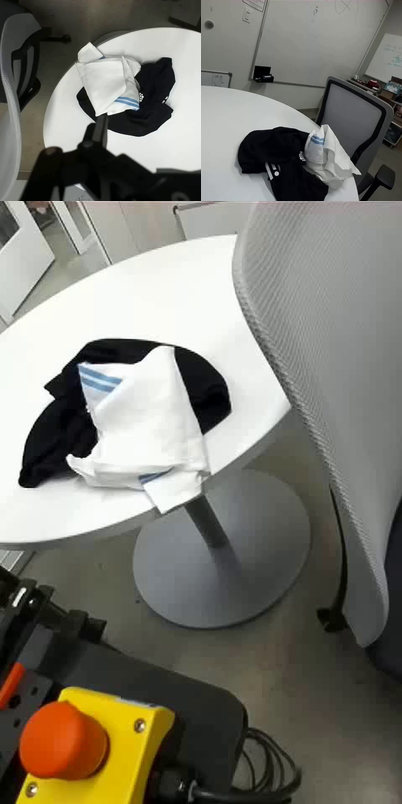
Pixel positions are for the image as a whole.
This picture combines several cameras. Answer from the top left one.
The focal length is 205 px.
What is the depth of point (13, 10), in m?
0.847
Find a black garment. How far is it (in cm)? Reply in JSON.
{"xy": [137, 122], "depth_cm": 79.8}
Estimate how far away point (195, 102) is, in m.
0.866
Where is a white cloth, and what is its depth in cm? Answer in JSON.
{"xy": [104, 82], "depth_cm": 69.6}
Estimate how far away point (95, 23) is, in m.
1.452
